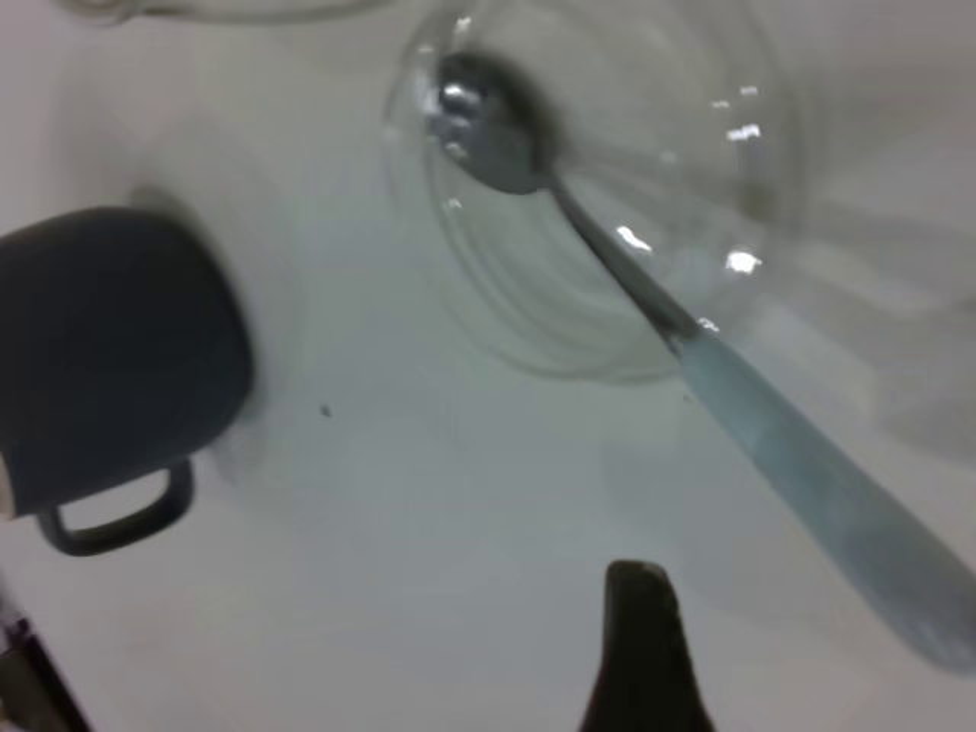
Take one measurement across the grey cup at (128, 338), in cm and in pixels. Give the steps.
Real span ≈ 12.4 cm
Endpoints: (128, 209), (128, 545)
Span in the image = 545 − 209 = 336 px
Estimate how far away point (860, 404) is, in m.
0.17
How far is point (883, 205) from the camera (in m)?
0.15
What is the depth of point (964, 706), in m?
0.18
